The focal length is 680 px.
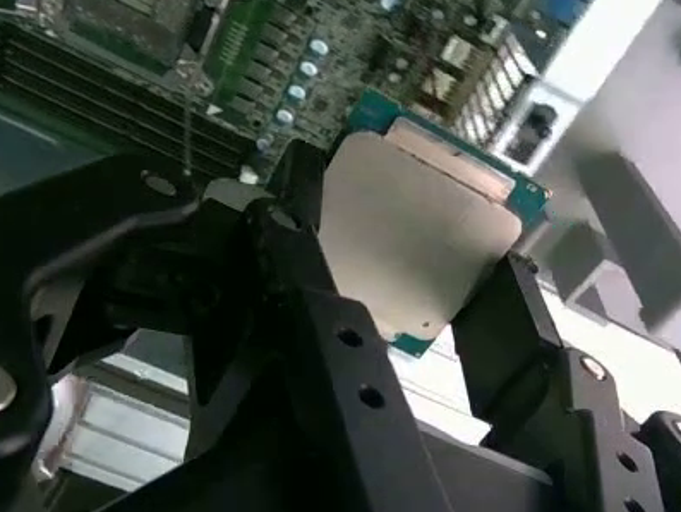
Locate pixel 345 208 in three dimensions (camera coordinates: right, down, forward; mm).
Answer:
(1, -10, 145)

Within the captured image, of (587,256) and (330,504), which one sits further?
(587,256)

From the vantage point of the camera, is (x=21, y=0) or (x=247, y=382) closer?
(x=247, y=382)

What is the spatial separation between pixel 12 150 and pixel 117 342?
0.957 ft

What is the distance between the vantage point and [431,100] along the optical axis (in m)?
0.339

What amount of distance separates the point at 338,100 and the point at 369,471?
0.312 meters

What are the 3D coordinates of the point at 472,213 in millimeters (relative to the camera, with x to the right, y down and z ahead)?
(28, -9, 143)

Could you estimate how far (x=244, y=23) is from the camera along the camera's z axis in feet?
1.131

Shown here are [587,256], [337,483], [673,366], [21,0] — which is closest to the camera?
[337,483]

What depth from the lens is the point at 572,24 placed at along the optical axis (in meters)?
0.192

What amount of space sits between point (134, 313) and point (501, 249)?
8.0cm

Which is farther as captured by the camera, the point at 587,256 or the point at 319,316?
the point at 587,256

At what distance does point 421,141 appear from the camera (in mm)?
137

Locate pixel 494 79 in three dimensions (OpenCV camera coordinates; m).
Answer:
(0.067, -0.076, 0.294)

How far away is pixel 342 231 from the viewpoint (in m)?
0.148

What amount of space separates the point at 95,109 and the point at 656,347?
384 mm

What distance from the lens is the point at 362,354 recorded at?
86mm

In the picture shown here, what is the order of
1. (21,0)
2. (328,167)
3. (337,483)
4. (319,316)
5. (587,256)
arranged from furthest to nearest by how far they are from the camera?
1. (587,256)
2. (21,0)
3. (328,167)
4. (319,316)
5. (337,483)

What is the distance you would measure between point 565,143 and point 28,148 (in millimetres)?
291

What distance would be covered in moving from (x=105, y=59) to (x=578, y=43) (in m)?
0.256

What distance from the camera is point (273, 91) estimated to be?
0.362 meters

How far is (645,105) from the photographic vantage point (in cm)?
36.4

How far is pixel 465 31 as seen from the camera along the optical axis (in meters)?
0.334
